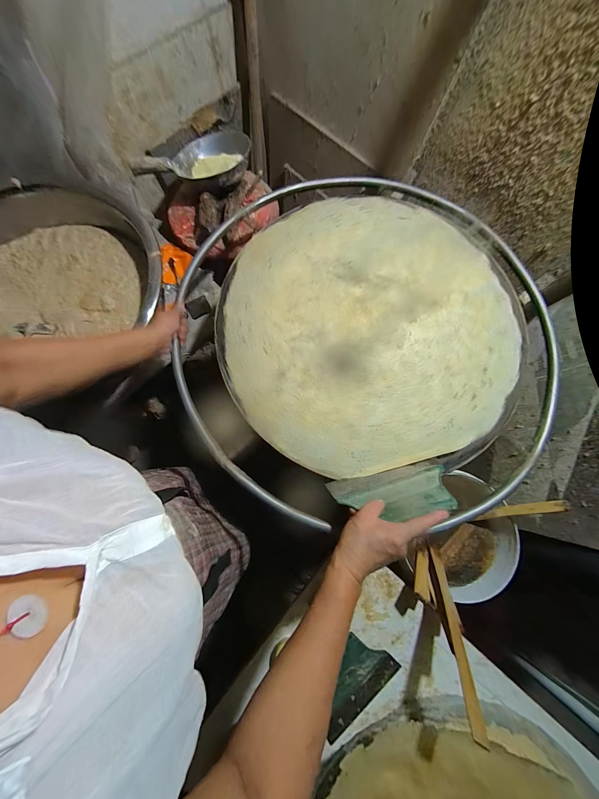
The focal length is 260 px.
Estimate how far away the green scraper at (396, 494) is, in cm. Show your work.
Edges: (330, 493), (442, 469)
Physical size ~ 18.4 cm
Apparent size = sqrt((442 - 330)**2 + (493 - 469)**2) = 115 px
Distance from the camera = focal length * physical size / apparent size = 260 * 18.4 / 115 = 41.6 cm
